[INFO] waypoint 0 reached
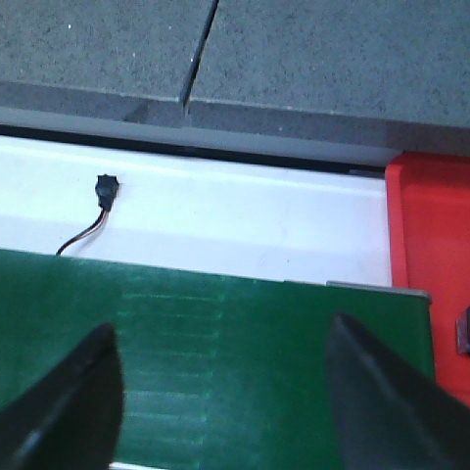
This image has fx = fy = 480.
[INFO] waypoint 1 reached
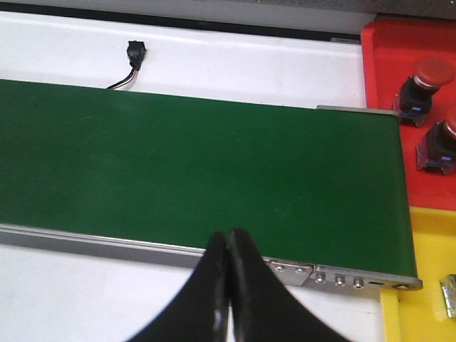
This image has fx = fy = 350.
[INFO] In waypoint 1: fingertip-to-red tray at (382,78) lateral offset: right by 19.4 centimeters
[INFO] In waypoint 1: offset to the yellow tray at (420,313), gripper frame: right by 16.7 centimeters, then down by 16.0 centimeters, then forward by 14.0 centimeters
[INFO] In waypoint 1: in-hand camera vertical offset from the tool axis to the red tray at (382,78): up by 1.6 centimeters
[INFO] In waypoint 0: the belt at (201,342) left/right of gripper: left
